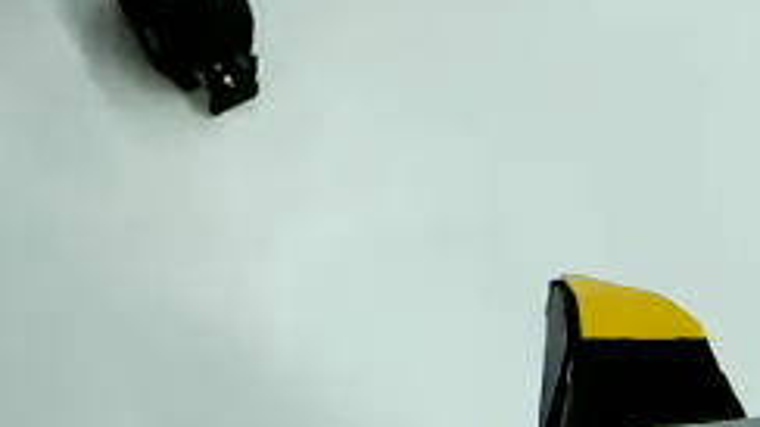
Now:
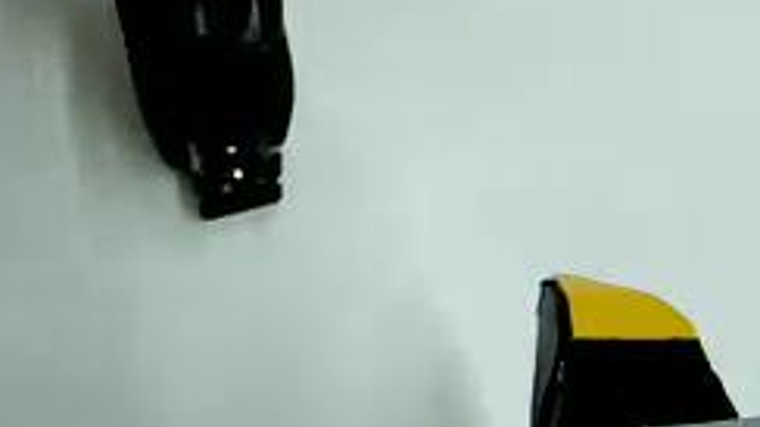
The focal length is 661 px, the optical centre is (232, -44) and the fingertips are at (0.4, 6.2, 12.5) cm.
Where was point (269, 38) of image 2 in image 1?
out of view
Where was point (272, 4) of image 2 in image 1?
out of view
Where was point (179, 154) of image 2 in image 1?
[185, 76]
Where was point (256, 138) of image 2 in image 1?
[241, 51]
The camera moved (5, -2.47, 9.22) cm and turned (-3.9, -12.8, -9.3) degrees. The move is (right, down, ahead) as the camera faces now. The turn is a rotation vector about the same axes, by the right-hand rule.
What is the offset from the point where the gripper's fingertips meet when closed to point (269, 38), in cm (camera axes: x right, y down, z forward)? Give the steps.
Same point in image 1: out of view, so can't triangulate
Depth by eye ~ 17.0 cm
Right of the camera = (x - centre x) * depth / focal length = (269 - 232) * 17.0 / 661 = 1.0 cm
Down from the camera = (y - centre y) * depth / focal length = (38 - (-44)) * 17.0 / 661 = 2.1 cm
Offset = (right, down, depth) - fingertips = (1.0, 2.1, 17.0) - (0.4, 6.2, 12.5) = (0.6, -4.1, 4.5) cm
Would closing now pinch that exact spot? no
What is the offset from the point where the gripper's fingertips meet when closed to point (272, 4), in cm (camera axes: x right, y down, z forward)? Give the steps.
Same point in image 1: out of view, so can't triangulate
Depth by eye ~ 17.1 cm
Right of the camera = (x - centre x) * depth / focal length = (272 - 232) * 17.1 / 661 = 1.0 cm
Down from the camera = (y - centre y) * depth / focal length = (4 - (-44)) * 17.1 / 661 = 1.2 cm
Offset = (right, down, depth) - fingertips = (1.0, 1.2, 17.1) - (0.4, 6.2, 12.5) = (0.6, -5.0, 4.6) cm
Would closing now pinch that exact spot? no
